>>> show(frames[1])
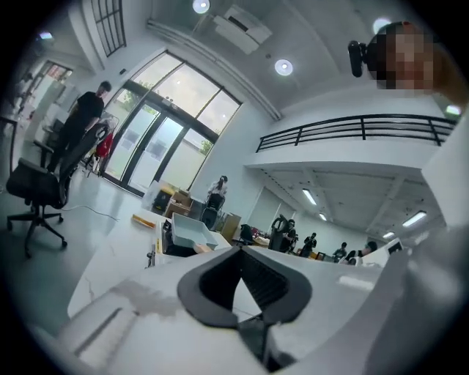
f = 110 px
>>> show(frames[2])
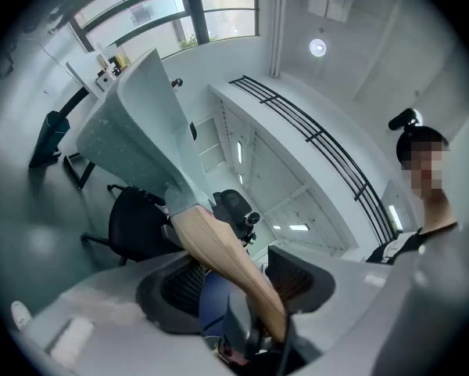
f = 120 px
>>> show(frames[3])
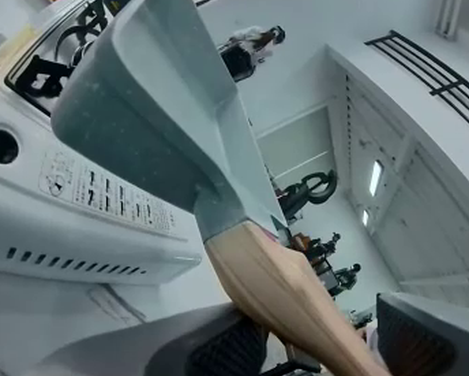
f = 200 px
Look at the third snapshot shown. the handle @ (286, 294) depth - 0.1 metres
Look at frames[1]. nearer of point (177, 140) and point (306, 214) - point (177, 140)
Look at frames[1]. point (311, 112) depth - 2.4 metres
